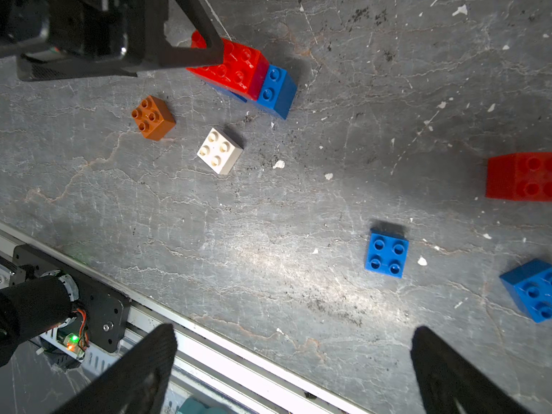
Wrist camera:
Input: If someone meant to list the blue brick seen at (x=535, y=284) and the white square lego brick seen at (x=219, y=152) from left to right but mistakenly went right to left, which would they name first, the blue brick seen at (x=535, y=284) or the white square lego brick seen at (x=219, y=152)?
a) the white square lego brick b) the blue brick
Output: b
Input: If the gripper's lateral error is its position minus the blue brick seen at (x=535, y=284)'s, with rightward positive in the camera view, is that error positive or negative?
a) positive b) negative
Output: b
